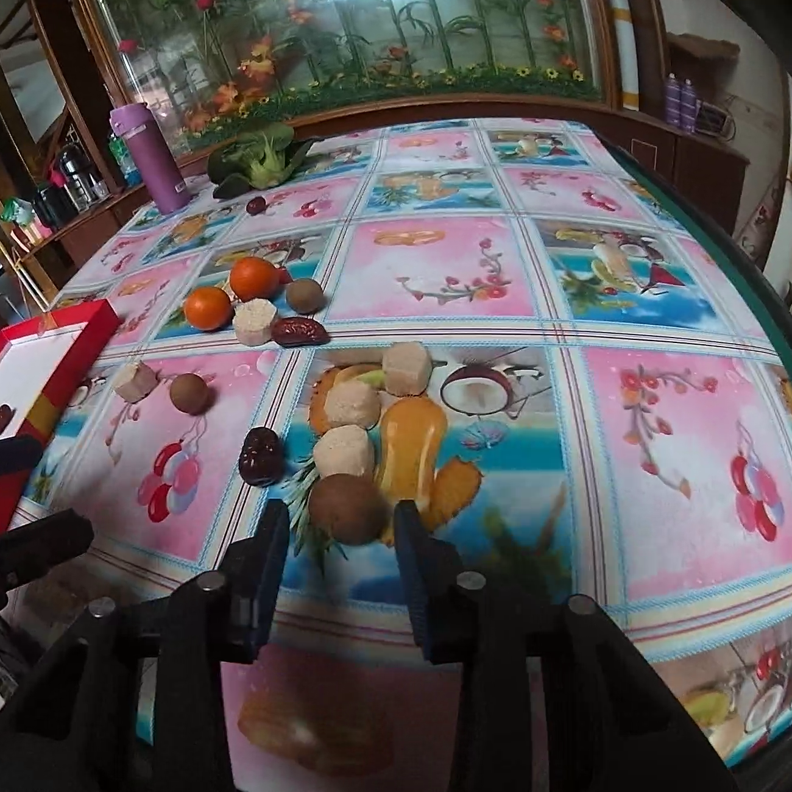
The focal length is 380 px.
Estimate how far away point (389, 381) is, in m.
0.17
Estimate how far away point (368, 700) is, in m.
0.10
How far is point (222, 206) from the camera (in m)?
0.44
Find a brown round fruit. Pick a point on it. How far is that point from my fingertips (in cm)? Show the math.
Where the fingertips would meet: pixel (344, 515), depth ≈ 12.9 cm
Brown round fruit: pixel (346, 507), depth ≈ 12.3 cm
Ahead = object depth − fingertip depth = 12.3 − 12.9 = -0.6 cm
Right of the fingertips ≈ 0.1 cm
Down from the fingertips ≈ -0.5 cm
Straight-line distance = √(ahead² + right² + down²) = √((-0.6)² + 0.1² + (-0.5)²) = 0.8 cm
